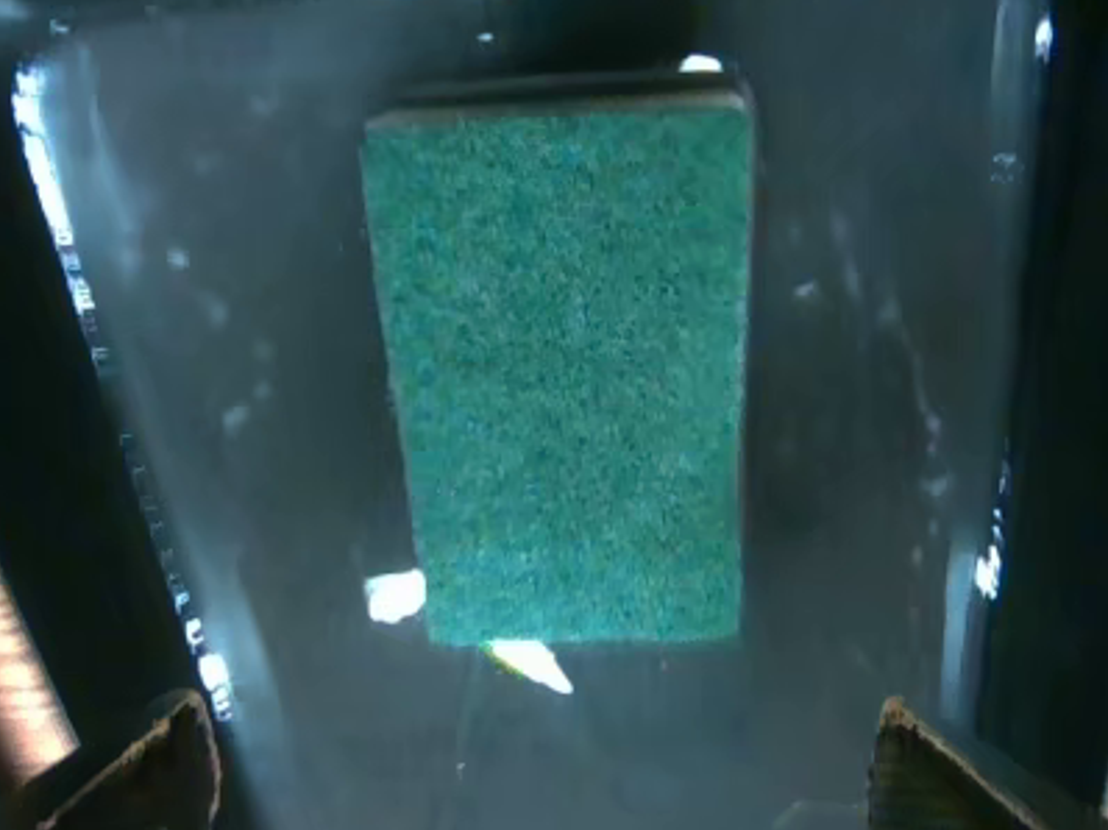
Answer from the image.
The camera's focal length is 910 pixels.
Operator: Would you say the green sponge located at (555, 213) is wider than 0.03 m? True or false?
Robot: True.
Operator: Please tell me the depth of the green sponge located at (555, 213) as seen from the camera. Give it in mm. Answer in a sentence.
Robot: From where the picture was taken, the green sponge located at (555, 213) is about 128 mm away.
